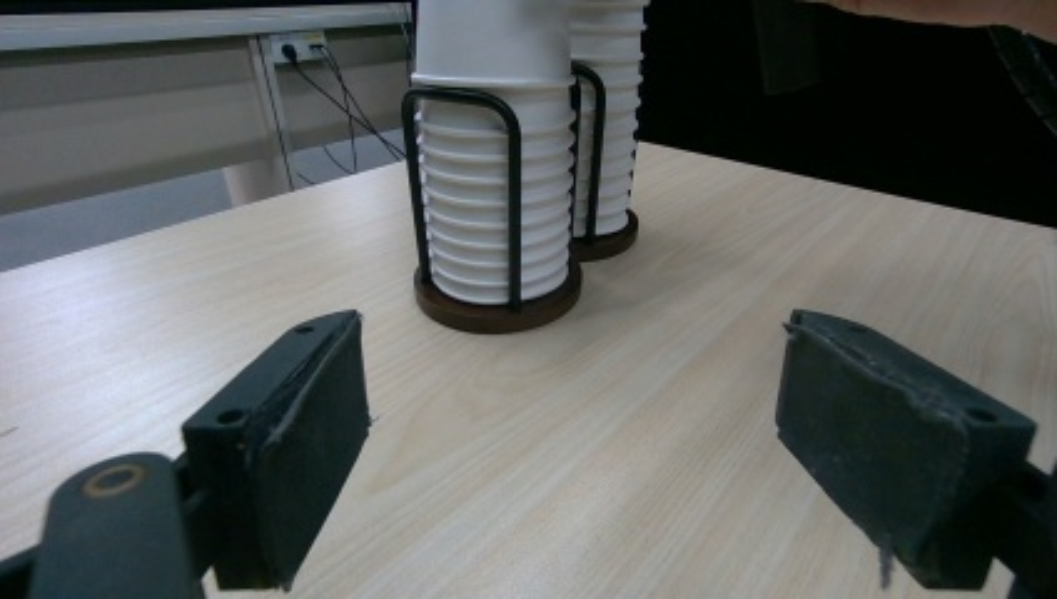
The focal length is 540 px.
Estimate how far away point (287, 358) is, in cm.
7.8
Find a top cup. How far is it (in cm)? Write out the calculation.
Location: (489, 43)
Opposite edges: (417, 43), (569, 43)
Size in pixels = 569 - 417 = 152 px
Actual size ≈ 7.3 cm
Distance = focal length * actual size / size in pixels = 540 * 7.3 / 152 = 25.9 cm
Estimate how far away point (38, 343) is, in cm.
29.5
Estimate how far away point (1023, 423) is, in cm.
6.1
